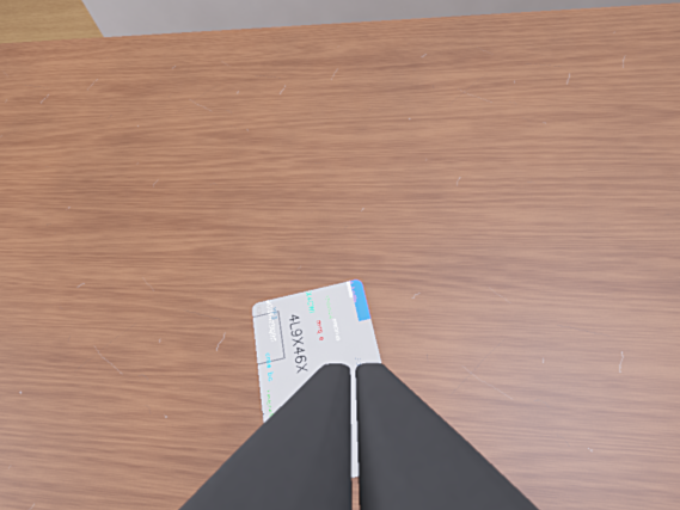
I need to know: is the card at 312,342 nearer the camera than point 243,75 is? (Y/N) Y.
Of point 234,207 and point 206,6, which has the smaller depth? Point 234,207 is closer to the camera.
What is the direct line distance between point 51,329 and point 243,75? It comes to 196 millimetres.
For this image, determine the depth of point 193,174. Roughly 295 millimetres.
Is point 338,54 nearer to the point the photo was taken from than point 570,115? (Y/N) N.
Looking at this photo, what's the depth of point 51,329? That's 252 millimetres.
